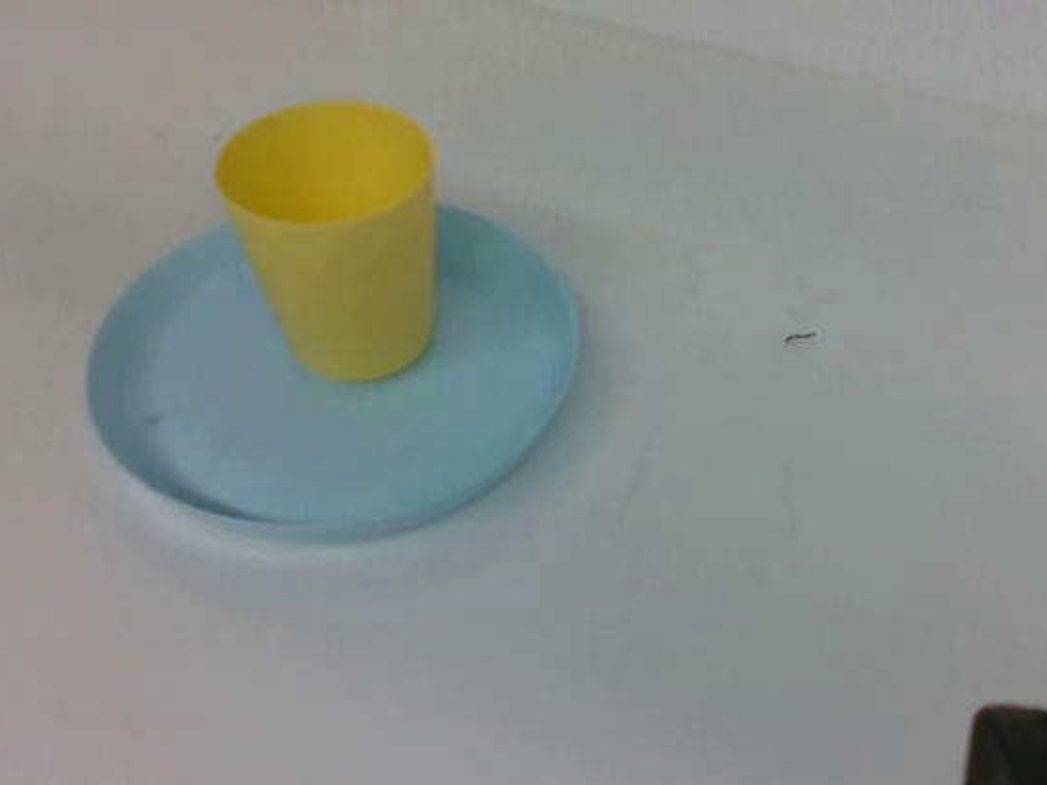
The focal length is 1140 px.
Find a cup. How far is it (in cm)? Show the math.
Position in the image: (335, 240)
Endpoints: (325, 103), (325, 375)
Span in pixels = 375 − 103 = 272 px
True span ≈ 10.1 cm
Depth = focal length × true span / span in pixels = 1140 × 10.1 / 272 = 42.3 cm
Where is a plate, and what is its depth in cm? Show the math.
Position in the image: (477, 409)
Endpoints: (88, 401), (577, 358)
Span in pixels = √((577 − 88)² + (401 − 358)²) = 491 px
True span ≈ 18.4 cm
Depth = focal length × true span / span in pixels = 1140 × 18.4 / 491 = 42.7 cm
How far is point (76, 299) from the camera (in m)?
0.495
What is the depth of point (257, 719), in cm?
36.3
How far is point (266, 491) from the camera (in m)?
0.421
